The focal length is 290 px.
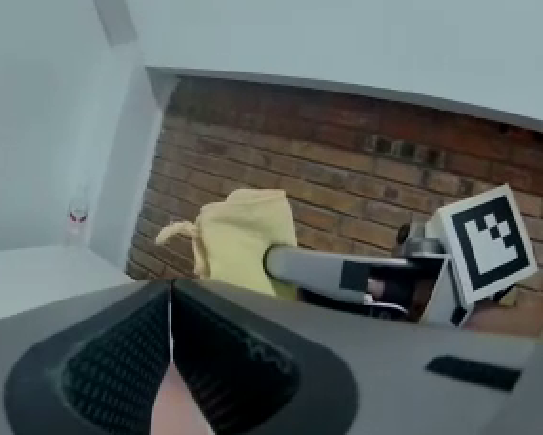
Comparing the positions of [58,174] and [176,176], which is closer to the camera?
[58,174]

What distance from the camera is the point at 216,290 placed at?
0.344 ft

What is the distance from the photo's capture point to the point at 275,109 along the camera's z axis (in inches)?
33.91

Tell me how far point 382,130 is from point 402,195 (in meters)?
0.180

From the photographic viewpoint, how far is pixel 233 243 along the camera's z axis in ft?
0.767

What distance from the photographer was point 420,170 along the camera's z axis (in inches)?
30.75

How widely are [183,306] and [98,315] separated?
0.034 metres

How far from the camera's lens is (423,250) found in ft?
0.710

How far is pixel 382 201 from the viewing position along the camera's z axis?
81.2cm

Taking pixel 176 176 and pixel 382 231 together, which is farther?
pixel 176 176

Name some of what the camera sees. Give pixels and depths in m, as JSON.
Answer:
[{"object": "yellow cloth", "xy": [244, 237], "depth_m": 0.238}]

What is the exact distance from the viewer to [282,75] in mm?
696

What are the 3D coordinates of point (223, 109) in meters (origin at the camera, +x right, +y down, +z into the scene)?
(-0.144, -0.351, 0.899)

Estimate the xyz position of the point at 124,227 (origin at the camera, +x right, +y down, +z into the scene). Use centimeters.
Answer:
(-52.8, 5.8, 98.0)

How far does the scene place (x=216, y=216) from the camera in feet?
0.753

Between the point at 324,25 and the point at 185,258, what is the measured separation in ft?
2.692

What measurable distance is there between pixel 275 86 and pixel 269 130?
14.1cm
